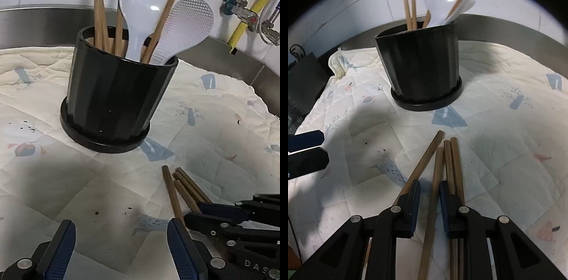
1. Range to the steel ledge located at (3, 26)? [inches] Roughly is fine. Just the number.
8
2. Range to the white rice paddle located at (188, 26)? [inches] Roughly is fine. Just the number.
8
3. Range to the black holder located at (117, 103)? [inches] Roughly is fine. Just the number.
7
4. Range to the white spoon located at (141, 12)? [inches] Roughly is fine. Just the number.
8
5. Range to the spot at (109, 211)? [inches] Roughly is fine. Just the number.
7
6. Range to the spot at (149, 263)? [inches] Roughly is fine. Just the number.
6
7. How far is the spot at (134, 149) from where the picture was taken? [inches] Roughly is fine. Just the number.
10
